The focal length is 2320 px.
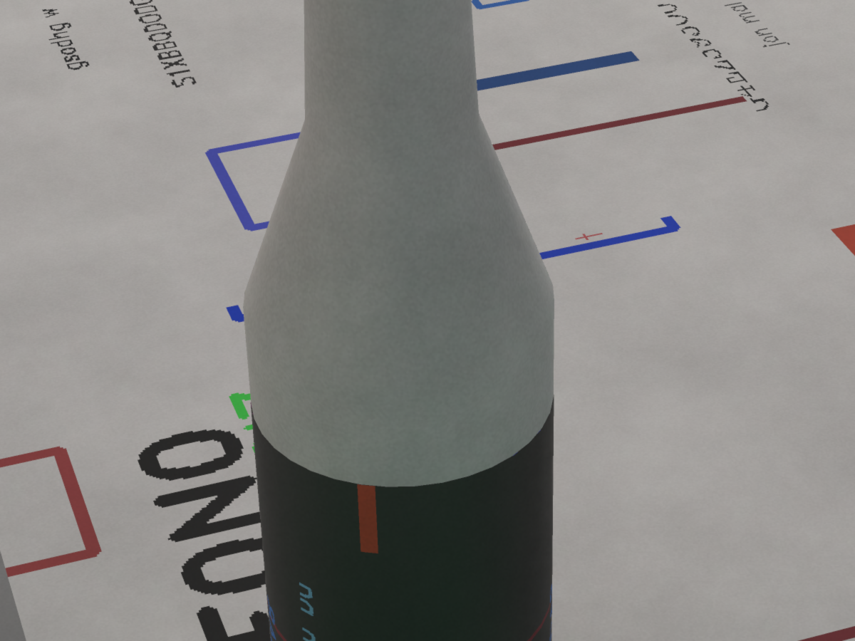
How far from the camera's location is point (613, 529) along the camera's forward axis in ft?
1.978

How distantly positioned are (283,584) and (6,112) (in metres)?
0.367

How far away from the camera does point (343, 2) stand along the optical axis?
39.8 centimetres

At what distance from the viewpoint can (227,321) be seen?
2.249 ft

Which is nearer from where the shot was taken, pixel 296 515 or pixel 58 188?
pixel 296 515

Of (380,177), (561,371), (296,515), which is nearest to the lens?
(380,177)

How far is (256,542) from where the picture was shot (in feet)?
1.975

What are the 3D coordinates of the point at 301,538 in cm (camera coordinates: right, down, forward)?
(-2.5, 4.3, 45.3)

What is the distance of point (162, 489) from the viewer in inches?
24.44

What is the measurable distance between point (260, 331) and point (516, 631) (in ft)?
0.280

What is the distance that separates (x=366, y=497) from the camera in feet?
1.438

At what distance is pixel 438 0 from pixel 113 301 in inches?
12.43

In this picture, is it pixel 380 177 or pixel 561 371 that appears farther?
pixel 561 371

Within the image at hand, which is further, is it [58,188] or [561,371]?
[58,188]

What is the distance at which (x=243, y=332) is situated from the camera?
0.680 meters

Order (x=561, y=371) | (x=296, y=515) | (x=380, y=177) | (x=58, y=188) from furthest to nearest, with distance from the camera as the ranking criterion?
(x=58, y=188) > (x=561, y=371) > (x=296, y=515) > (x=380, y=177)

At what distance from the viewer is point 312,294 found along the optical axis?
16.67 inches

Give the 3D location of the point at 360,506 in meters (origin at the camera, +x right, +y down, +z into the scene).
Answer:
(-0.013, 0.035, 0.440)

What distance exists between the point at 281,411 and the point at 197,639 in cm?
15.0

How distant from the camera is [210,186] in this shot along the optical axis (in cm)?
74.9

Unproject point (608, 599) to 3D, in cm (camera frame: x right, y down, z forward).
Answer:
(4.5, 7.0, 58.1)

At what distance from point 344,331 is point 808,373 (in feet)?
0.872

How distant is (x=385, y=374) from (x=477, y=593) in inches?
2.27
